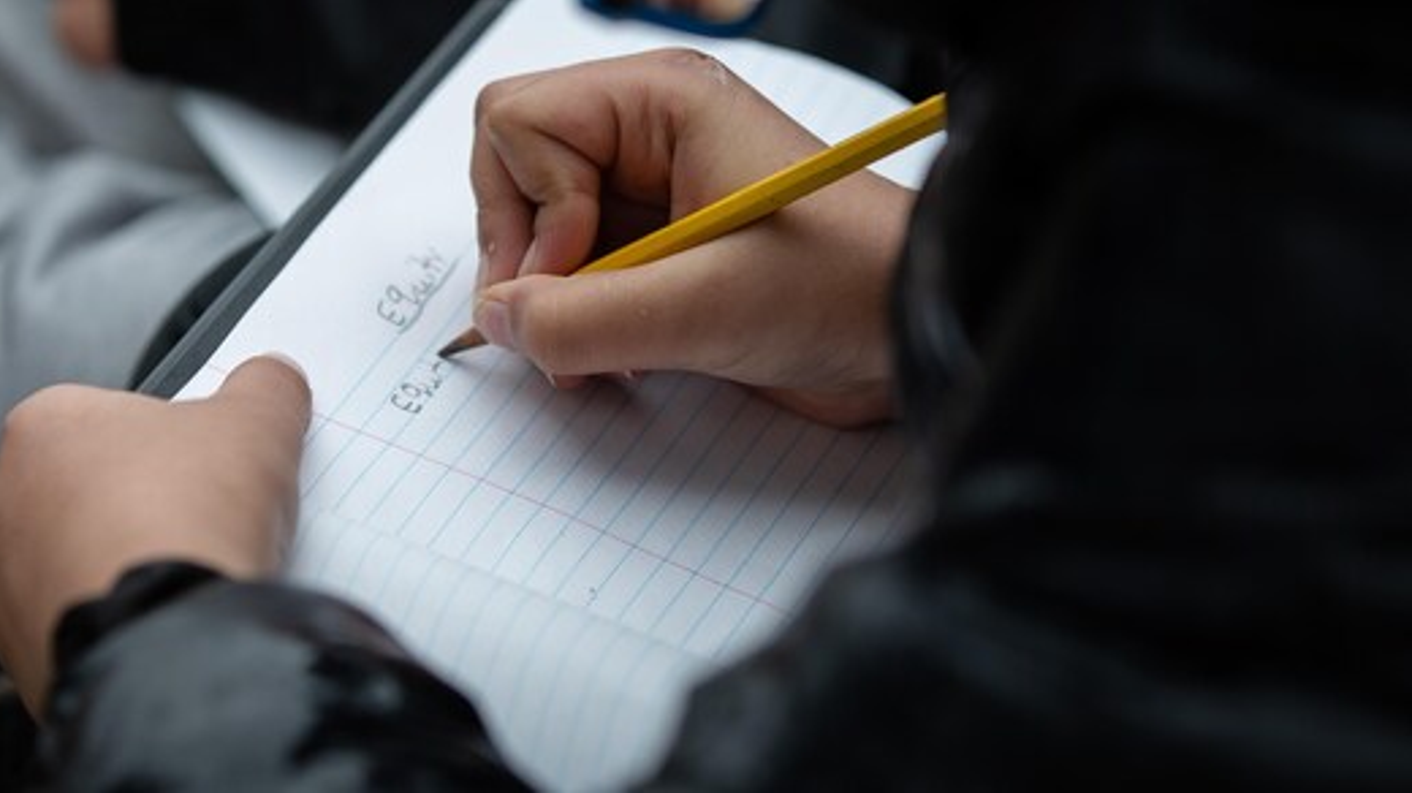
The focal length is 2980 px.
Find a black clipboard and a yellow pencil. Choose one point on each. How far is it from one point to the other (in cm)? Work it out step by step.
Black clipboard: pixel (316, 205), depth ~ 76.7 cm
Yellow pencil: pixel (764, 196), depth ~ 70.6 cm
Difference in the image plane ~ 11.1 cm
Depth difference = 76.7 - 70.6 = 6.1 cm
Straight-line distance = sqrt(difference in the image plane**2 + depth difference**2) = sqrt(11.1**2 + 6.1**2) = 12.7 cm
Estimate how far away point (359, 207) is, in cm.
77.0
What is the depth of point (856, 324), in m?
0.722
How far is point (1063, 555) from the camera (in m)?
0.539
